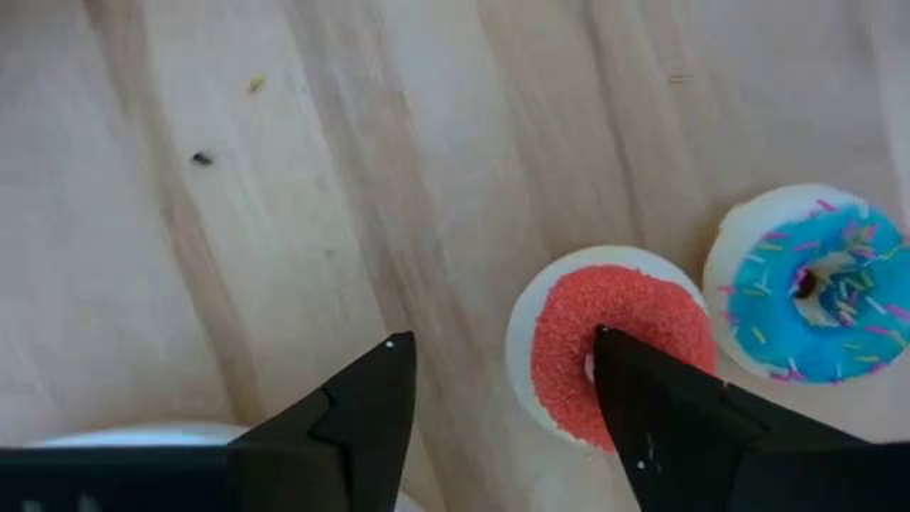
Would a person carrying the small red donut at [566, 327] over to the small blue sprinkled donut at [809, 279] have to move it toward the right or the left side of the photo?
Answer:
Right.
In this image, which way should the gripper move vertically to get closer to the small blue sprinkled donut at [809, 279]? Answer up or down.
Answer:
Up.
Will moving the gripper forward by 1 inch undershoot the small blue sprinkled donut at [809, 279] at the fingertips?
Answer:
No.
